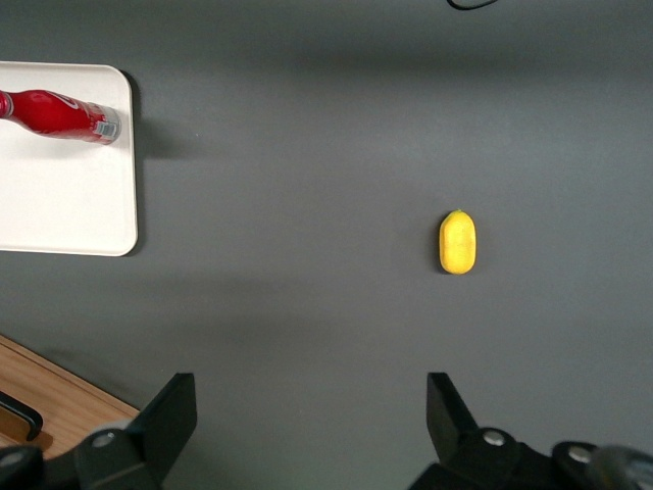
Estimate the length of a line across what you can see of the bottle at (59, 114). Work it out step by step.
Actual size ≈ 5.1 cm
Edges: (55, 137), (63, 94)
Apparent size = √((63 − 55)² + (137 − 94)²) = 44 px
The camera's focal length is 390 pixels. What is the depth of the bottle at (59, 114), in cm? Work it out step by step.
Distance = focal length × actual size / apparent size = 390 × 5.1 / 44 = 45.2 cm
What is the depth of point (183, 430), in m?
0.13
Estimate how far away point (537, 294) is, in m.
0.57
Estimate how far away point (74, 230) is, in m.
0.58
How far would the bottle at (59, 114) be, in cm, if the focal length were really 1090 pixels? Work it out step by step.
Distance = focal length × actual size / apparent size = 1090 × 5.1 / 44 = 126.3 cm
